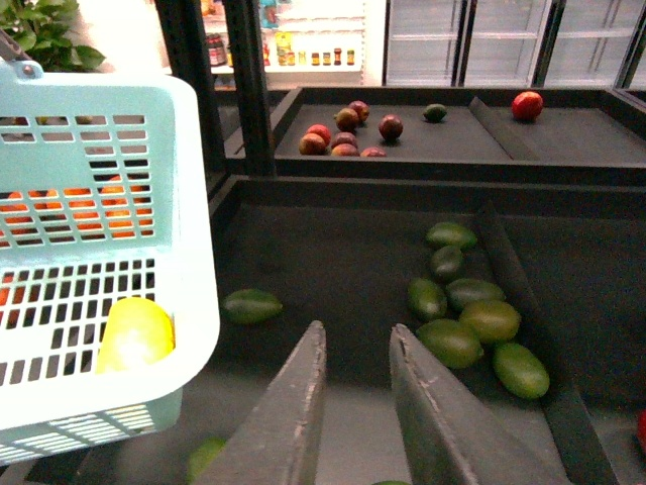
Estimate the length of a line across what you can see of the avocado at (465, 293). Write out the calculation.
Real size ≈ 8.4 cm
Edge pixels: (447, 298), (497, 285)
Size in pixels = √((497 − 447)² + (298 − 285)²) = 52 px
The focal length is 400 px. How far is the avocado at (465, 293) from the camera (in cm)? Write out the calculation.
Depth = focal length × real size ÷ size in pixels = 400 × 8.4 ÷ 52 = 64.6 cm
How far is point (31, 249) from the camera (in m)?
0.42
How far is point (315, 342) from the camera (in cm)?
8.7
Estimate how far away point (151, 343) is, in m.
0.33
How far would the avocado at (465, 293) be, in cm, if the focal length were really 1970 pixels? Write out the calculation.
Depth = focal length × real size ÷ size in pixels = 1970 × 8.4 ÷ 52 = 318.2 cm
